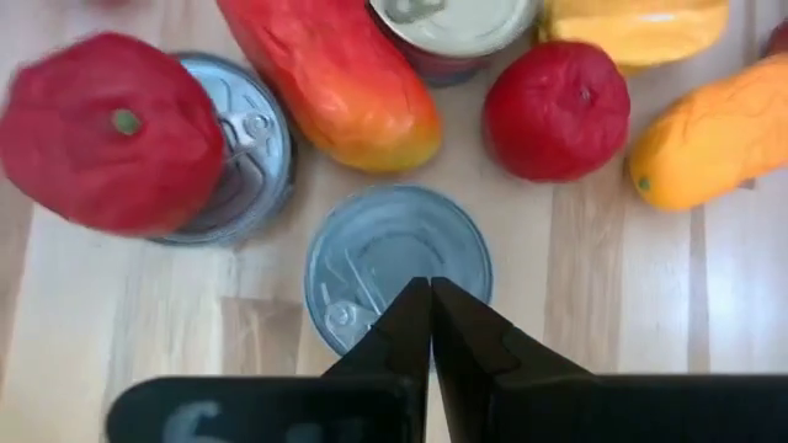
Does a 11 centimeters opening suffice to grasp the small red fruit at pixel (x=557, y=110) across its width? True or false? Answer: True
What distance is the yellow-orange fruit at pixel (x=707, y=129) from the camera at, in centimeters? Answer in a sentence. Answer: The yellow-orange fruit at pixel (x=707, y=129) sits 19 centimeters from the camera.
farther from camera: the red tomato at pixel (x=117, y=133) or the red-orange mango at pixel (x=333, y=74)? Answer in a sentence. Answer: Ranking the red tomato at pixel (x=117, y=133) and the red-orange mango at pixel (x=333, y=74) by depth, the farther comes out as the red-orange mango.
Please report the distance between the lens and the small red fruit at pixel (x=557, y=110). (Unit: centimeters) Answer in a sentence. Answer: The estimated depth of the small red fruit at pixel (x=557, y=110) from the camera is 17 centimeters.
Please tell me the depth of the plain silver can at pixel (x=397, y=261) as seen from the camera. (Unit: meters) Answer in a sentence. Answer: In this image, the depth of the plain silver can at pixel (x=397, y=261) is roughly 0.17 meters.
